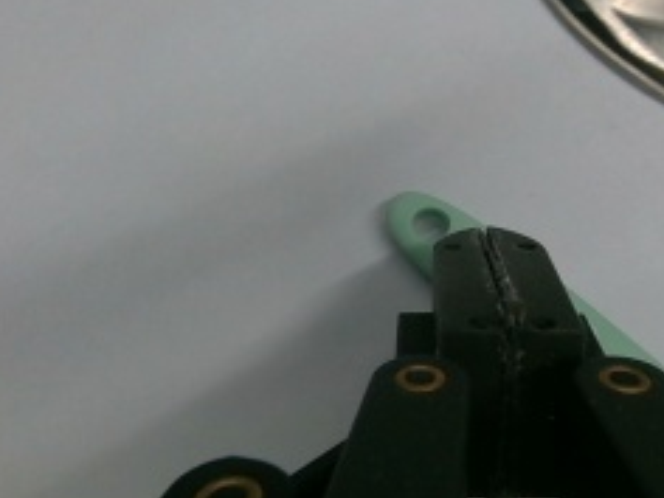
- how far away is the point at (603,46) from the camera in this shot
- 13.8 cm
- How far back from the lens is the point at (116,229)?
- 12.9 cm
- The point at (640,294) from the point at (63,415), distance?
- 11.0 cm
